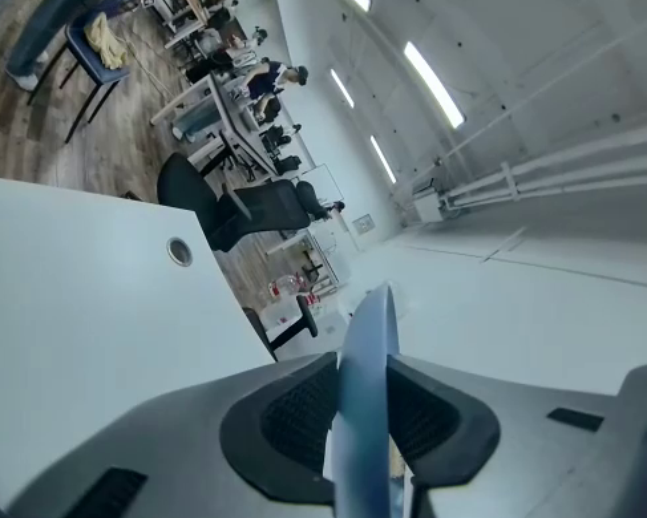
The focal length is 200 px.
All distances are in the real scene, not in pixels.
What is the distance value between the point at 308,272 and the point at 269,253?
1.873 meters

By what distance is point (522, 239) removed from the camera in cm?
128.3

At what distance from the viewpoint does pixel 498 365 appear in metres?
0.563

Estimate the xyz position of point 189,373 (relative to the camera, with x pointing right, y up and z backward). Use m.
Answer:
(-0.210, -0.173, -0.263)

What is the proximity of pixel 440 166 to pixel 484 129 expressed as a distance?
1.608 metres

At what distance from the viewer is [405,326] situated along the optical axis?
1.247m

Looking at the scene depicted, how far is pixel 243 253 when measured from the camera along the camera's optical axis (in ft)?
7.798

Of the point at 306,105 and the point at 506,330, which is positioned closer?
the point at 506,330

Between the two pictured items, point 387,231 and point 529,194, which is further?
point 387,231

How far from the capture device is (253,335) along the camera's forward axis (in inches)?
18.57

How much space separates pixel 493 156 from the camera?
208.9 centimetres

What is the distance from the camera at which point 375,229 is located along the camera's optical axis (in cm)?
536.1

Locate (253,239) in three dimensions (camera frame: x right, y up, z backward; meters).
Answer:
(-1.003, 0.272, -2.842)

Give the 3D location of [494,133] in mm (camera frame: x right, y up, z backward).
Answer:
(2257, 1750, -1875)

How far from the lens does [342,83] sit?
4.112 meters

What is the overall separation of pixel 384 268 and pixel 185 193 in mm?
2554

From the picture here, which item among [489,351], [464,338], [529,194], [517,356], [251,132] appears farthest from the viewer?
[251,132]

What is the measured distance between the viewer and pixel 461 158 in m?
2.562

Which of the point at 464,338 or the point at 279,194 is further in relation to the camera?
the point at 279,194

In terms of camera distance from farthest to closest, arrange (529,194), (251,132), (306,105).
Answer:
(306,105), (251,132), (529,194)

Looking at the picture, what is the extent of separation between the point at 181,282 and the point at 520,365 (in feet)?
3.525

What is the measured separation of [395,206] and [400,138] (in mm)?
1802

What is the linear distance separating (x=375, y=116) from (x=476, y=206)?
3.385 metres
